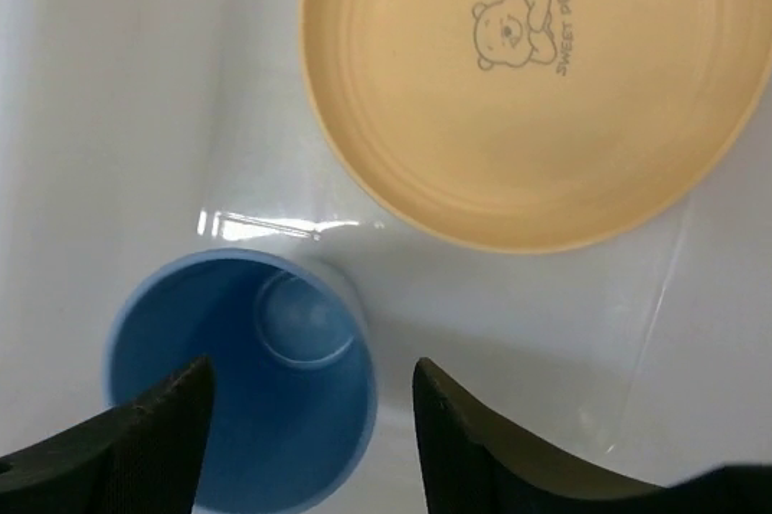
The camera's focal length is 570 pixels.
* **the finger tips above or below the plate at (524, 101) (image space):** below
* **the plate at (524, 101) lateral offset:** right: 9.6cm
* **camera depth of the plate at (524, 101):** 26.9cm
